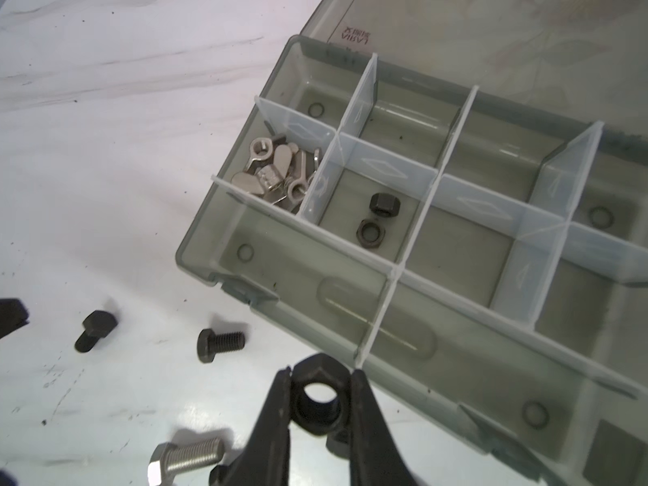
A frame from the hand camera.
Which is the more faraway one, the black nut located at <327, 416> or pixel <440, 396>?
pixel <440, 396>
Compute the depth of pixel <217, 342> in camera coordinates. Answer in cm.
~21.8 cm
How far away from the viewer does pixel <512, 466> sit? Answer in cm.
~15.4 cm
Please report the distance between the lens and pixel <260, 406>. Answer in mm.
~220 mm
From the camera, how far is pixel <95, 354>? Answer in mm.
~247 mm
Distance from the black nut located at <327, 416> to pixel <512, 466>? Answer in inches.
~5.1 in
